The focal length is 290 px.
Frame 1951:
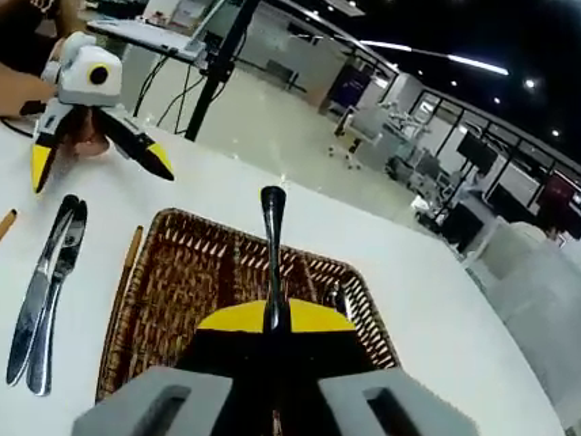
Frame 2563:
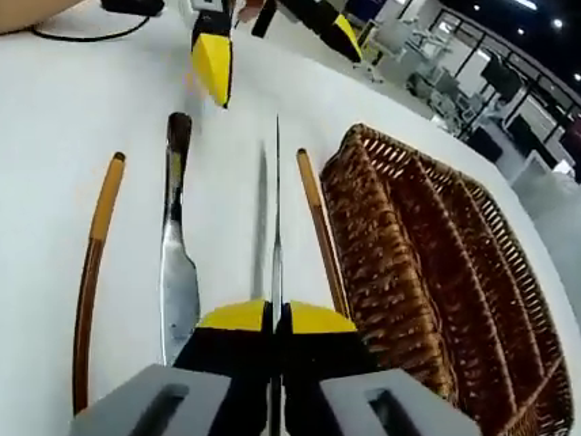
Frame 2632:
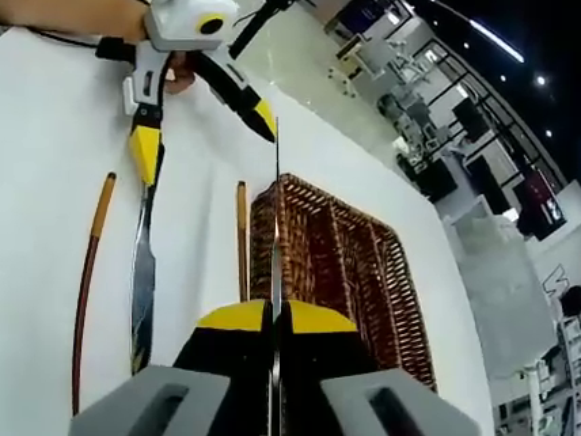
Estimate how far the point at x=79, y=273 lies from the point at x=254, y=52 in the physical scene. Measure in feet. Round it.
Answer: 9 ft
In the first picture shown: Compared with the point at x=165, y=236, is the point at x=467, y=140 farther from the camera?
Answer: yes
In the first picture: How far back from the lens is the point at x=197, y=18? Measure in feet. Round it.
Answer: 14 ft
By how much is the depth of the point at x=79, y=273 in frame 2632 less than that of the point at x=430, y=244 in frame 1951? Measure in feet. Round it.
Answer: 2 ft
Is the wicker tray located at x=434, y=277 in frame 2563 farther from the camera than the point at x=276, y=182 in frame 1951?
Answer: no
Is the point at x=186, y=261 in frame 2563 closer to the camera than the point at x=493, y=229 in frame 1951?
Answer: yes
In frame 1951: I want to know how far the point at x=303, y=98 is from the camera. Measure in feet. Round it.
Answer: 16 ft
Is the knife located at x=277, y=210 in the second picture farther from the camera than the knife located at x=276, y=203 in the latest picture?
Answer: no
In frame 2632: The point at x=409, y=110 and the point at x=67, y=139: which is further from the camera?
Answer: the point at x=409, y=110
